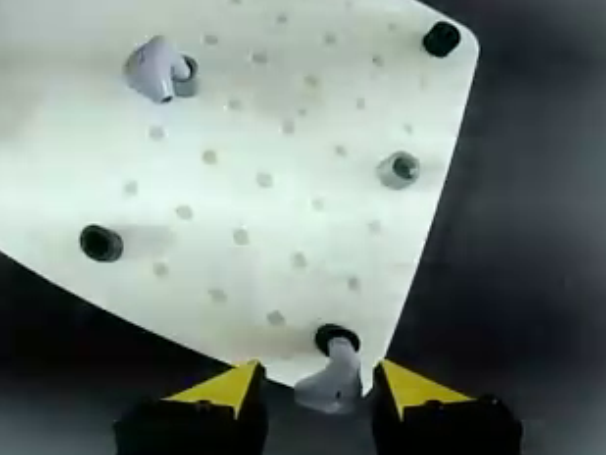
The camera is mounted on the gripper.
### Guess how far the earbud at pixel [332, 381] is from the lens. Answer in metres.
Roughly 0.101 m from the viewpoint.

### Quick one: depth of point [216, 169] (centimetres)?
Close to 13.3 cm.

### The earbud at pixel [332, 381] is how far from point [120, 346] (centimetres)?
Approximately 7.2 cm.

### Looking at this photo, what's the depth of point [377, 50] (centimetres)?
Roughly 14.9 cm from the viewpoint.

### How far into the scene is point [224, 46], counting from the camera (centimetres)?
13.8 cm or so.

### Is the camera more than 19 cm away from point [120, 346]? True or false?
false

